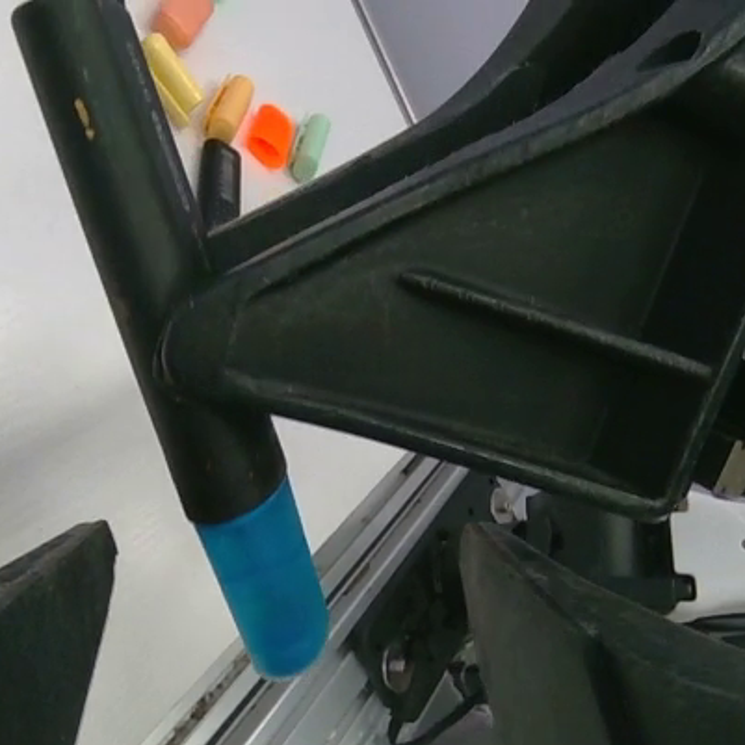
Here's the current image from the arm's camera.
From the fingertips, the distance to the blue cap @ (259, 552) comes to 3.7 centimeters.
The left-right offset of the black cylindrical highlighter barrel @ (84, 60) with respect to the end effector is 2.3 centimeters to the left.
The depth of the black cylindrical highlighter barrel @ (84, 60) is 9.0 centimeters.
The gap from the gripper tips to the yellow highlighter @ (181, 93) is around 30.9 centimeters.
